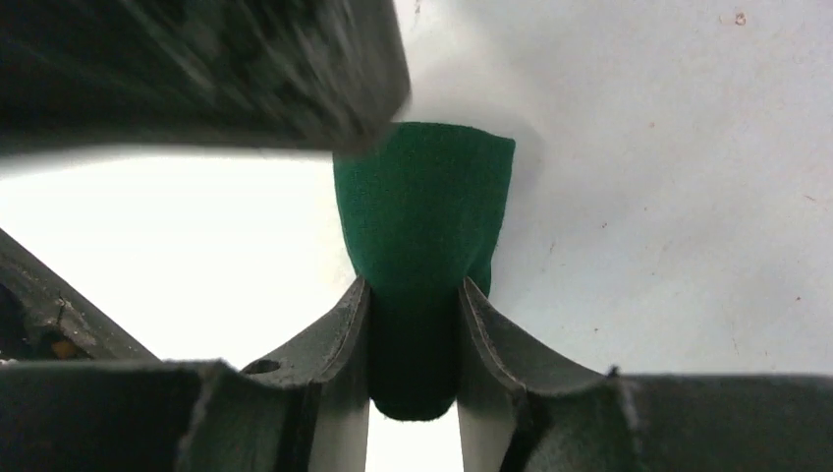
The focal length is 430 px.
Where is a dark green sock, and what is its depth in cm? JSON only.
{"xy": [420, 191], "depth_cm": 11.5}
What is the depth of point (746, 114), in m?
0.159
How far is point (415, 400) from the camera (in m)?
0.122
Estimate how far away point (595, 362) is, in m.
0.175
